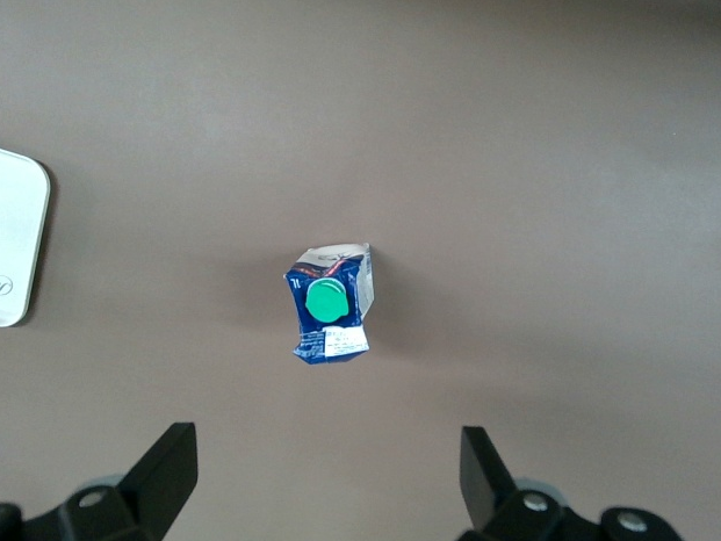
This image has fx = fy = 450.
I'm checking: the spot at pixel (44, 81) further than 30 cm from the camera? Return a boolean.

True

If you measured straight from the spot at pixel (11, 202) to the spot at pixel (44, 81) with a ruler, what would you get, in centimetres? Leave out the unit.

15.1

how far away is the spot at pixel (461, 44) from the spot at pixel (129, 389)
(Unit: centimetres) Leave out the unit.

58.7

Give the depth of the spot at pixel (461, 44) relative to the camera. (Unit: centimetres) Leave out the unit.

49.9

The spot at pixel (77, 455) to the spot at pixel (57, 312), how far, in centimetres? Leave out the unit.

19.8

Are the camera and the spot at pixel (129, 389) separated by more than 100 cm? Return a boolean.

False

Say the depth of the spot at pixel (43, 432). (Unit: centimetres) Leave out the unit.

59.9

How far into the scene is the spot at pixel (57, 312), counting from the camera, in centimetres? Leave out the unit.

57.3

